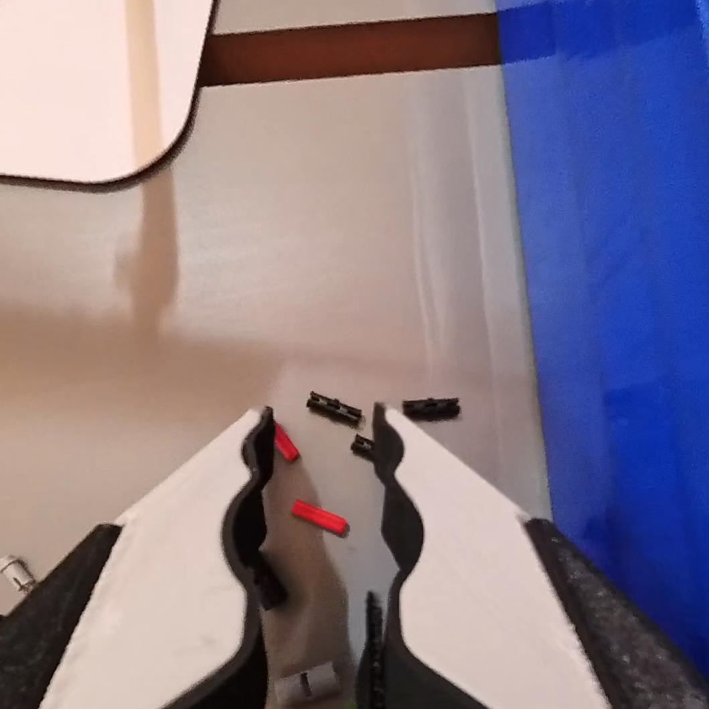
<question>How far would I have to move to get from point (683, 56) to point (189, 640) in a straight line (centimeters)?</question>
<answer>9.6 cm</answer>
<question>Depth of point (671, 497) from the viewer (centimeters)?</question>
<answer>7.5 cm</answer>
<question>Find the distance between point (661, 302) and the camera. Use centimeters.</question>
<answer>8.1 cm</answer>
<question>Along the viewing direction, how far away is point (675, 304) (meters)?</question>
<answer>0.076 m</answer>
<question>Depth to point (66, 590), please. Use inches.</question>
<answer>2.9 in</answer>
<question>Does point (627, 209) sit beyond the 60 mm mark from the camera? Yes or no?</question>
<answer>yes</answer>
